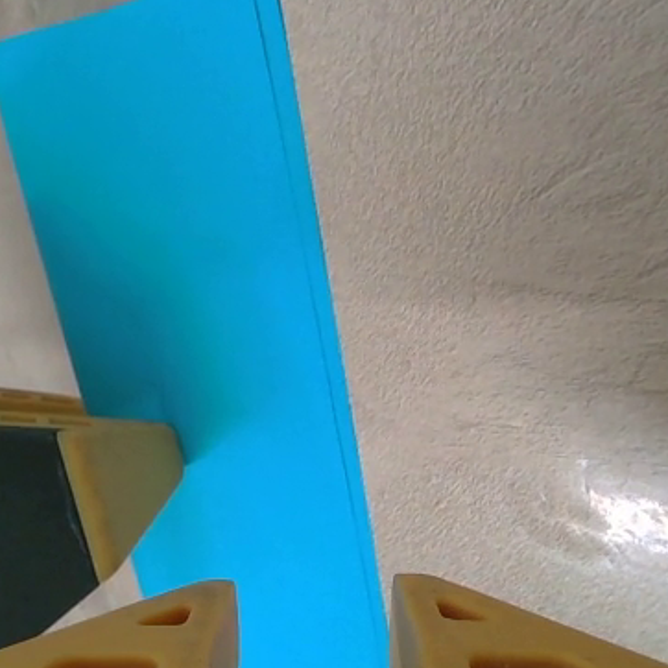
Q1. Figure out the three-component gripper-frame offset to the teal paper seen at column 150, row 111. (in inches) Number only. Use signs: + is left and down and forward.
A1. [1.5, -1.9, 3.8]

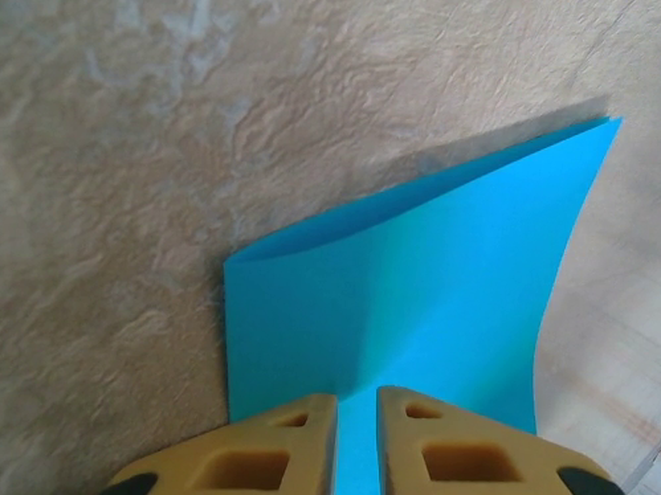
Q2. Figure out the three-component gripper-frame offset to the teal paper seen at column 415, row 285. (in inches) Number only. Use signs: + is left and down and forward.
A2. [-0.4, -0.8, 0.3]

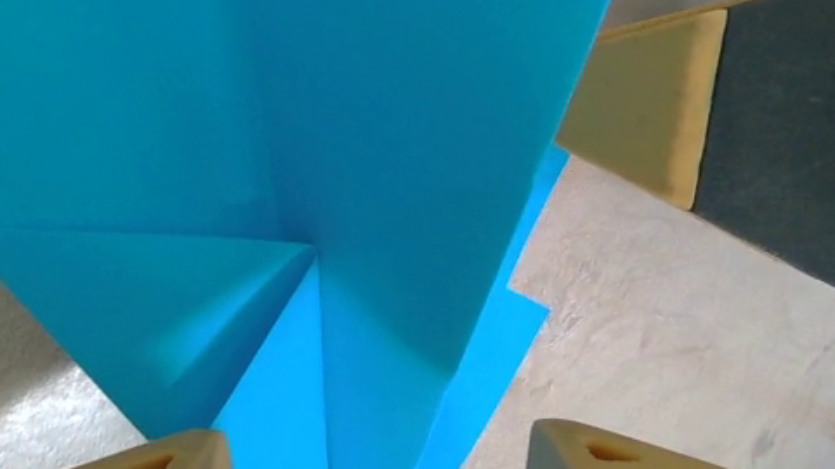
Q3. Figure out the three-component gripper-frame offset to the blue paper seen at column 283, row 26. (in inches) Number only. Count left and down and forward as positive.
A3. [0.5, -2.1, 0.8]

